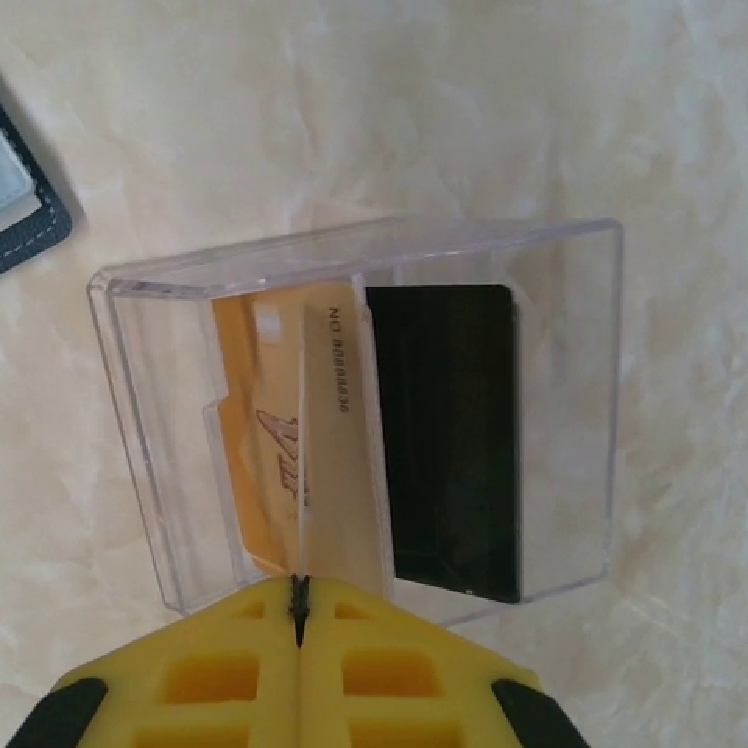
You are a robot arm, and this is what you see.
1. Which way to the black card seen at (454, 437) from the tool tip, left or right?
right
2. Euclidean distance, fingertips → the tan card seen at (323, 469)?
2.3 in
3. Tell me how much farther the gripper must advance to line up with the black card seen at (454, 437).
2.5 in
